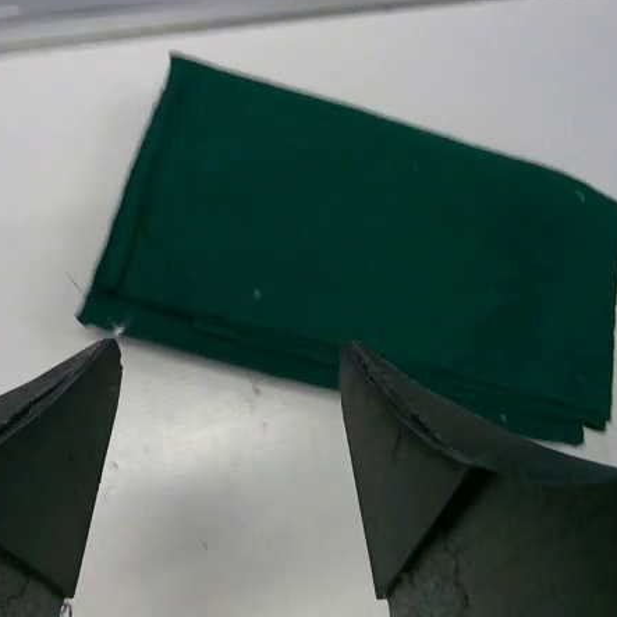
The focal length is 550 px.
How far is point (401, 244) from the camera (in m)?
0.34
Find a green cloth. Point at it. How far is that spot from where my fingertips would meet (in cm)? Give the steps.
Where the fingertips would meet: pixel (230, 352), depth: about 14.9 cm
Green cloth: pixel (290, 226), depth: about 33.7 cm
Forward = object depth - fingertip depth = 33.7 - 14.9 = 18.8 cm
Right of the fingertips: about 3.0 cm
Down from the fingertips: about -5.6 cm
Straight-line distance = sqrt(forward^2 + right^2 + down^2) = sqrt(18.8^2 + 3.0^2 + (-5.6)^2) = 19.8 cm
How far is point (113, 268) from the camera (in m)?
0.31
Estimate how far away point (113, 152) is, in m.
0.39
